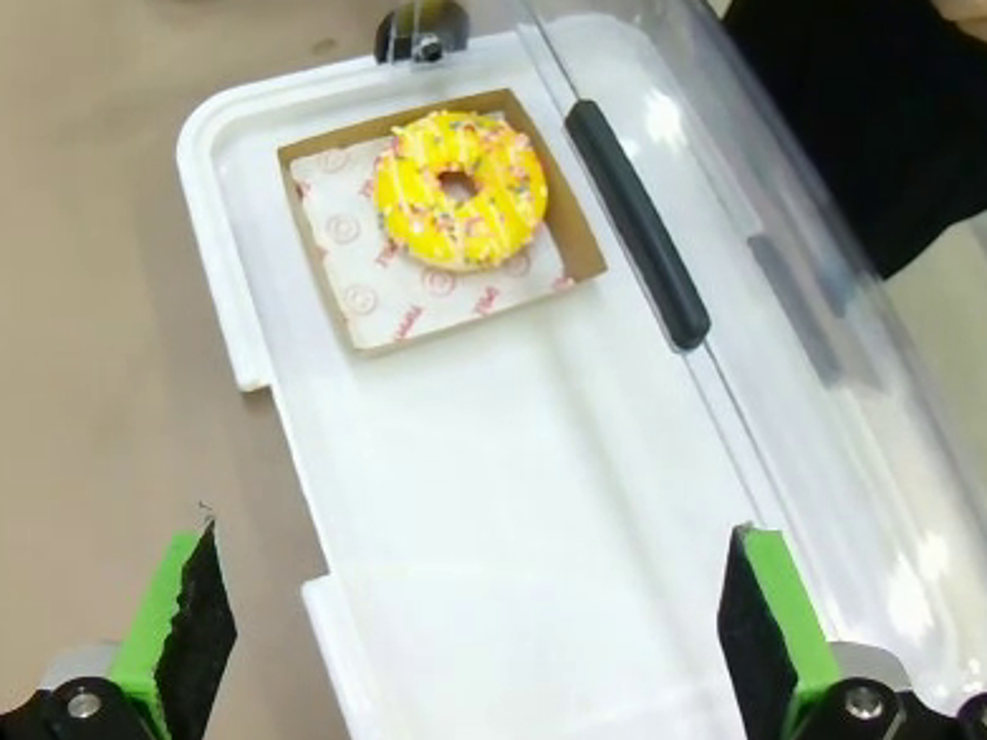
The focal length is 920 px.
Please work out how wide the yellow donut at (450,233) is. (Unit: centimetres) 9.3 centimetres.
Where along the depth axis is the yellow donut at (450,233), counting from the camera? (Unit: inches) 18.9 inches.
